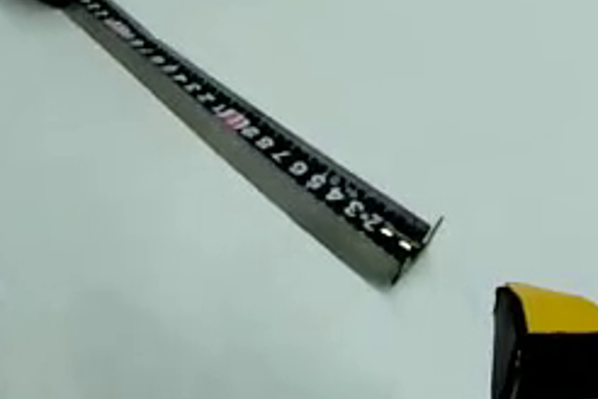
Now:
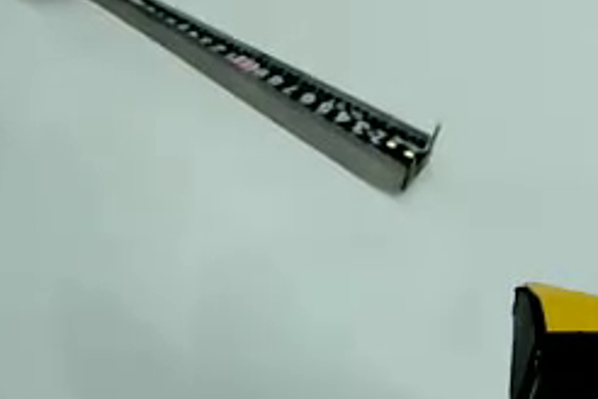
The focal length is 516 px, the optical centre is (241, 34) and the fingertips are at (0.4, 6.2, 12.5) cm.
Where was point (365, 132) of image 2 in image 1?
[358, 215]
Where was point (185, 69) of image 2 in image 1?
[169, 116]
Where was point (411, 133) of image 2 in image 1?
[410, 221]
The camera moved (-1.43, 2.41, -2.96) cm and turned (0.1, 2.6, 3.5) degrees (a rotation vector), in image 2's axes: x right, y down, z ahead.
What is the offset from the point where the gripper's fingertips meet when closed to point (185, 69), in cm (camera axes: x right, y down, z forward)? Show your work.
Match in image 1: (169, 116)
Lens distortion: small
Without the rotation = (169, 116) rotated by (-0.1, -2.6, -3.5) degrees = (150, 123)
Disparity in y = 123 − 69 = 54 px
Pixels from centre = 123 − 34 = 89 px
Depth = (focal length × move down − pixels from centre × move ahead) ÷ disparity = (516 × 2.41 − 89 × (-2.96)) ÷ 54 = (1243.56 − (-263.44)) ÷ 54 = 1507 ÷ 54 = 27.9 cm
Right of the camera = (x − centre x) × depth ÷ focal length = (185 − 241) × 27.9 ÷ 516 = -3.0 cm
Down from the camera = (y − centre y) × depth ÷ focal length = (69 − 34) × 27.9 ÷ 516 = 1.9 cm
From the fingertips = (right, down, depth) − fingertips = (-3.0, 1.9, 27.9) − (0.4, 6.2, 12.5) = (-3.4, -4.3, 15.4) cm
Is that point where the fingertips would close? no
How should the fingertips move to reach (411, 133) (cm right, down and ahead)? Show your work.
Match in image 1: (410, 221)
Lens distortion: too large to triangulate
Estimated depth ≈ 21.6 cm
Right of the camera ≈ 7.5 cm
Down from the camera ≈ 4.4 cm
From the fingertips = (right, down, depth) − fingertips = (7.5, 4.4, 21.6) − (0.4, 6.2, 12.5) = (7.1, -1.8, 9.1) cm
Is that point where the fingertips would close? no
